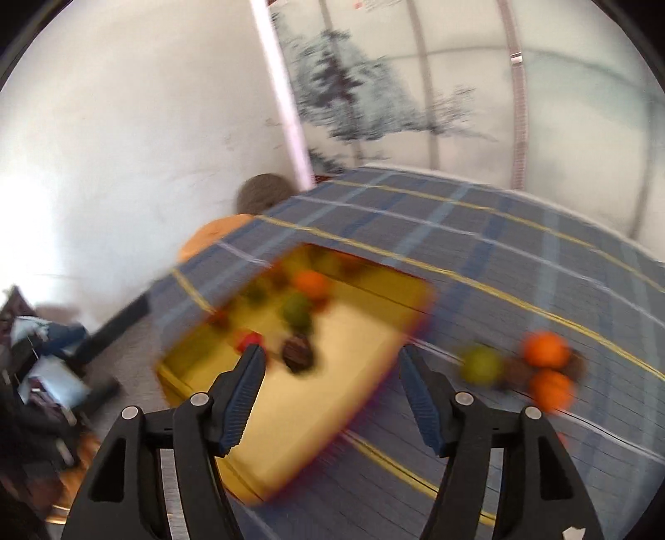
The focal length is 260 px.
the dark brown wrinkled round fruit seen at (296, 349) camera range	22.5 centimetres.
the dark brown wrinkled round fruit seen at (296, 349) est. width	2.9 centimetres.
